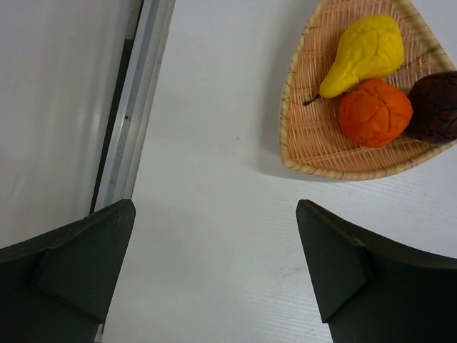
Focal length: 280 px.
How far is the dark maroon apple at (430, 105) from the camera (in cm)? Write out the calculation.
Real size ≈ 6.7 cm
Endpoints: (430, 75), (430, 143)
Size in the image = 143 − 75 = 68 px
Distance from the camera = focal length × real size ÷ size in the image = 280 × 6.7 ÷ 68 = 27.6 cm
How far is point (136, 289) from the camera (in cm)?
30.7
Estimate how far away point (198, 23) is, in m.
0.316
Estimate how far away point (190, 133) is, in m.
0.313
